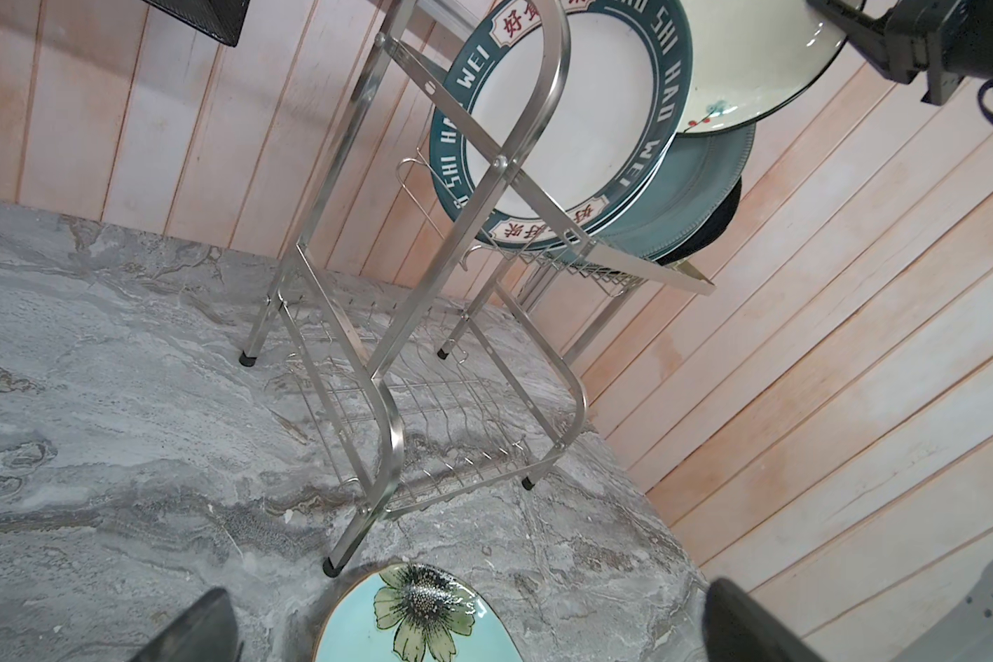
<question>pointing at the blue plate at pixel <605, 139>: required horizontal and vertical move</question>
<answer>0.093 m right, then 0.055 m up</answer>
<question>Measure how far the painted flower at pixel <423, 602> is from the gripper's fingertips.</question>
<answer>Around 0.353 m</answer>
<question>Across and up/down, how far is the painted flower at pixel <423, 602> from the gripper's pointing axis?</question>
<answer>0.040 m left, then 0.286 m down</answer>
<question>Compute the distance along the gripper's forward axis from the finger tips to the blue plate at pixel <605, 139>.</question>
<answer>Around 0.282 m</answer>
